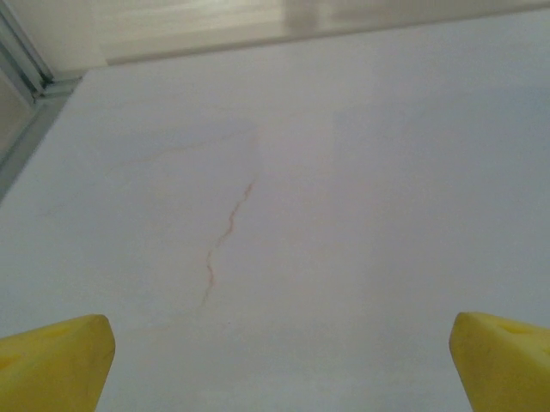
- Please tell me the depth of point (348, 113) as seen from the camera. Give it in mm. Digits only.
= 290
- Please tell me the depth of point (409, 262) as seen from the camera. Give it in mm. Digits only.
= 193
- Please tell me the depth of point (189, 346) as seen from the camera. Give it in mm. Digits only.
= 178
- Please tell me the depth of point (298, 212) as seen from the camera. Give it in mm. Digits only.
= 227
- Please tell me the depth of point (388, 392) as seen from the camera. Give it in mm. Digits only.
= 153
